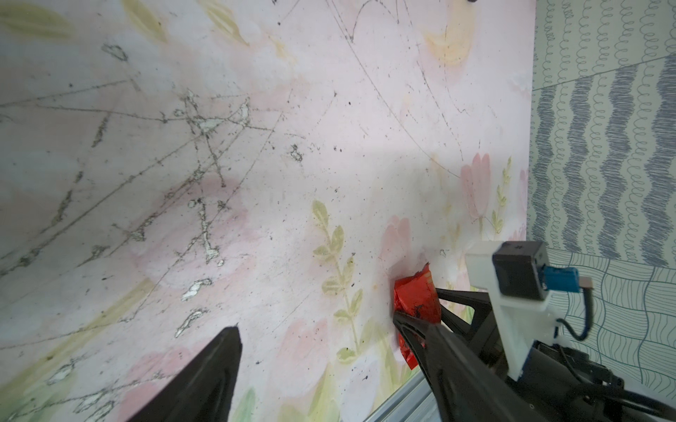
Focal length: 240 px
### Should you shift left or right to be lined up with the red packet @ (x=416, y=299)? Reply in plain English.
The side of the gripper that the red packet @ (x=416, y=299) is on is the right.

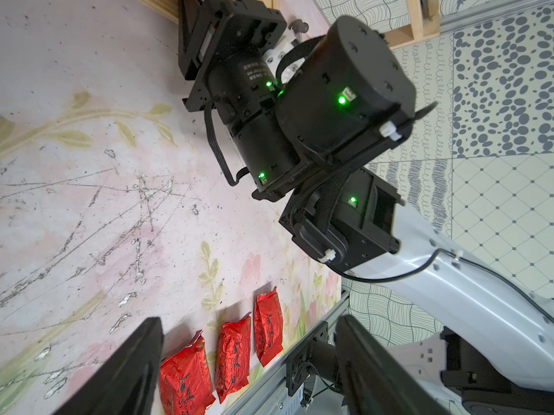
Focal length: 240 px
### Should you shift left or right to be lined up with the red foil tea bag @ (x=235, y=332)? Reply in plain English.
The side of the gripper that the red foil tea bag @ (x=235, y=332) is on is the left.

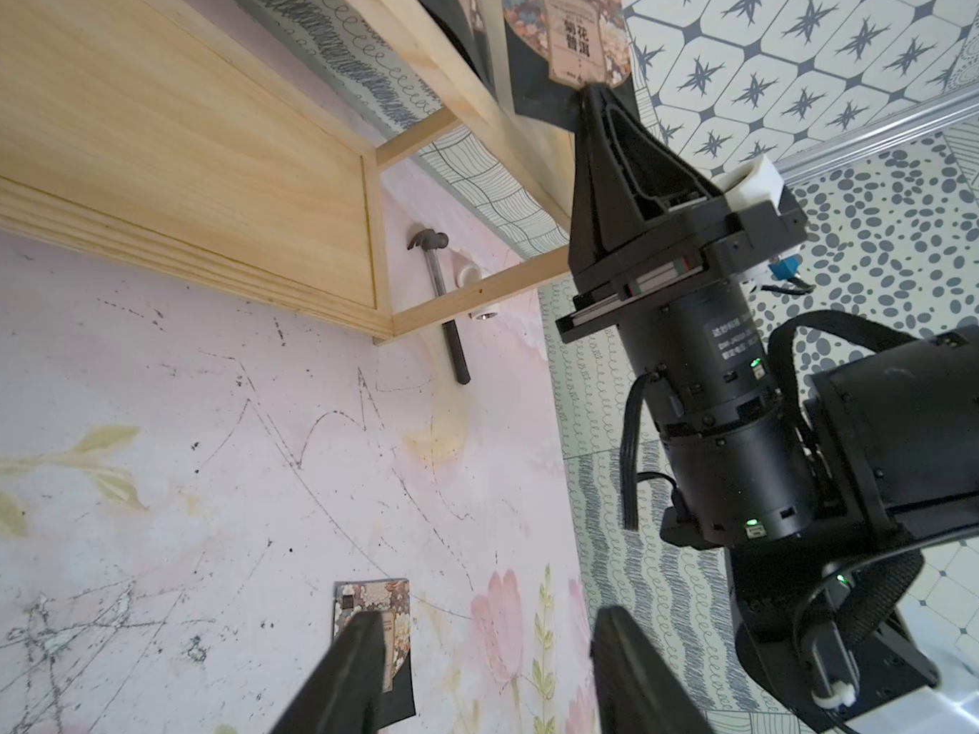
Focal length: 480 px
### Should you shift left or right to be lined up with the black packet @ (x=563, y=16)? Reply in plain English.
The side of the gripper that the black packet @ (x=563, y=16) is on is the right.

